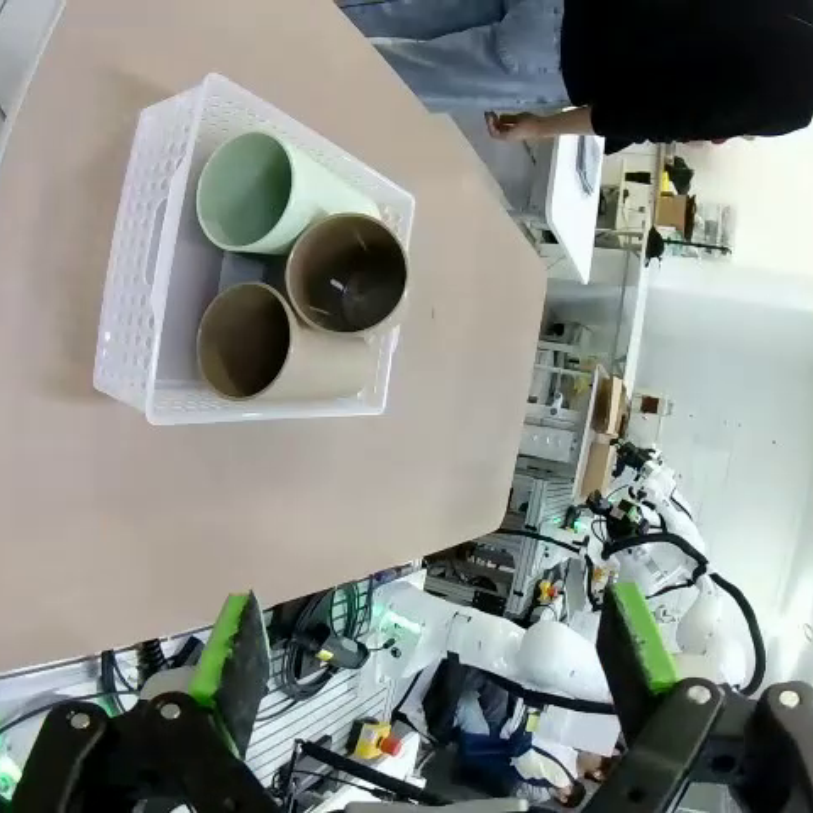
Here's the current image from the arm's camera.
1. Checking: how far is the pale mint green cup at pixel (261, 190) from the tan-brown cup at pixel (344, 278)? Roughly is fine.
roughly 9 centimetres
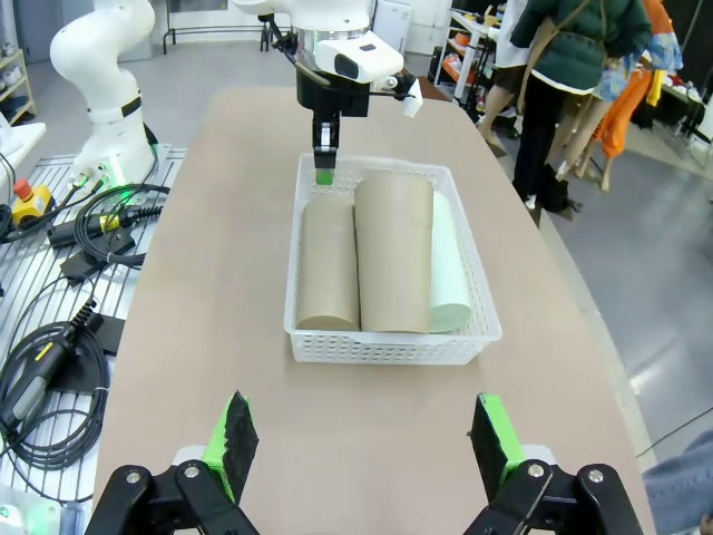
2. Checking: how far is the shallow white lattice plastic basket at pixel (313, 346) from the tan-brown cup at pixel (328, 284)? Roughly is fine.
roughly 6 centimetres
